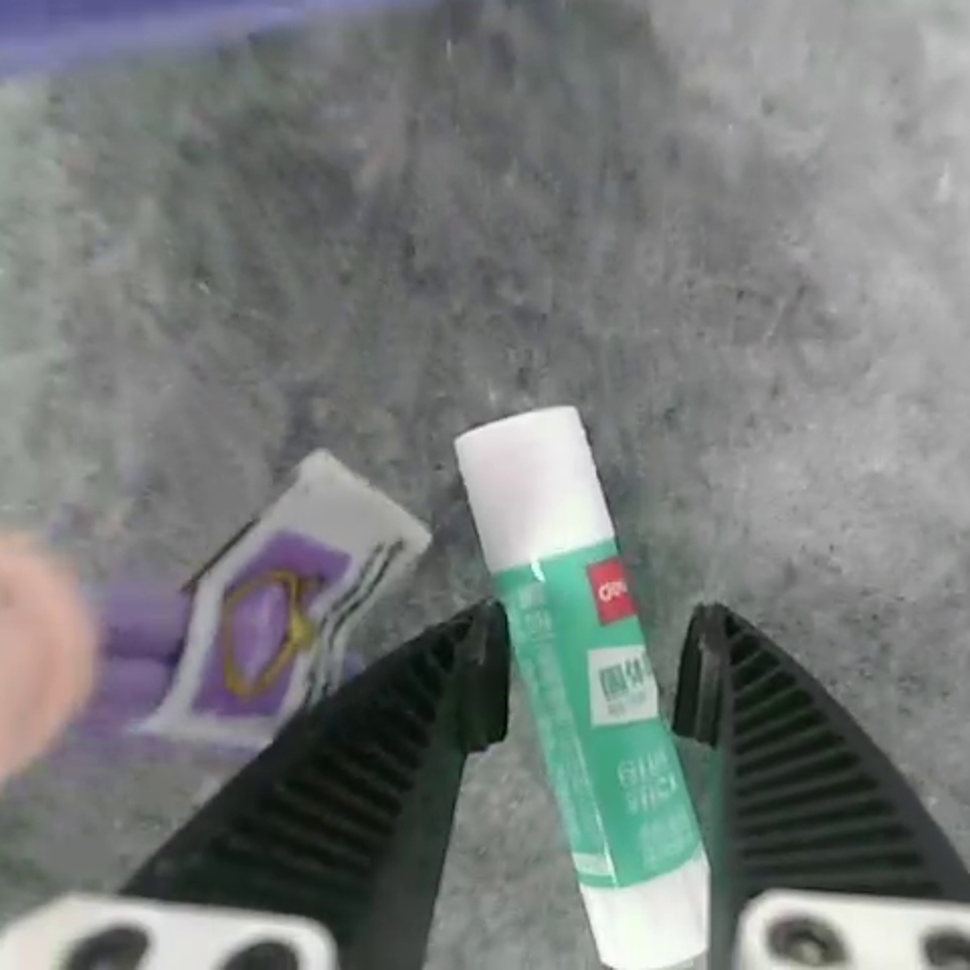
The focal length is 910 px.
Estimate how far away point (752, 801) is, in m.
0.091
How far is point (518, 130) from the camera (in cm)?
15.3
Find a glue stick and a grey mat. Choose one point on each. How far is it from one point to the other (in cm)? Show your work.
Glue stick: pixel (560, 609), depth ≈ 13.1 cm
Grey mat: pixel (888, 304), depth ≈ 14.9 cm
Offset across the image ≈ 7.1 cm
Depth offset = 14.9 - 13.1 = 1.8 cm
Distance = √(offset across the image² + depth offset²) = √(7.1² + 1.8²) = 7.3 cm
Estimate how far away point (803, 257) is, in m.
0.150
